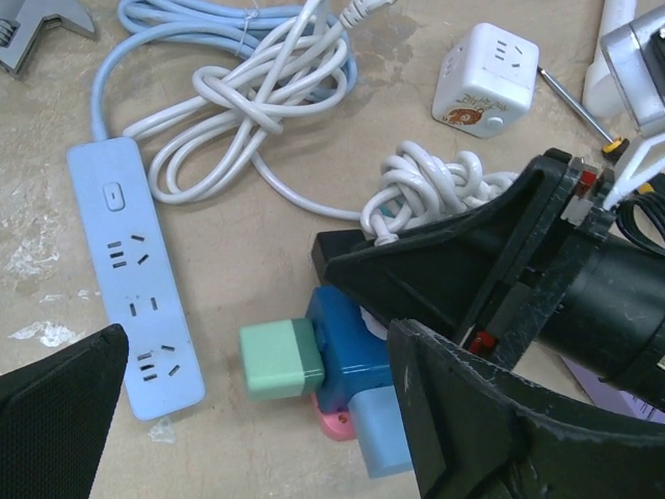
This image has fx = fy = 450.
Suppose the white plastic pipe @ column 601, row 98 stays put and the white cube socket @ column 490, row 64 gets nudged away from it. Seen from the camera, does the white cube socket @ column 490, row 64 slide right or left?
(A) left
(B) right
A
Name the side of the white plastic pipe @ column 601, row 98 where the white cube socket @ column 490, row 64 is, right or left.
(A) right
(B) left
B
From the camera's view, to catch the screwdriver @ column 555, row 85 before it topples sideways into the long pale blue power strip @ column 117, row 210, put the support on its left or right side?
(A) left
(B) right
A
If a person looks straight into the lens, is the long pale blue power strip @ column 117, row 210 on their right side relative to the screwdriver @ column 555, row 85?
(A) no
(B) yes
B
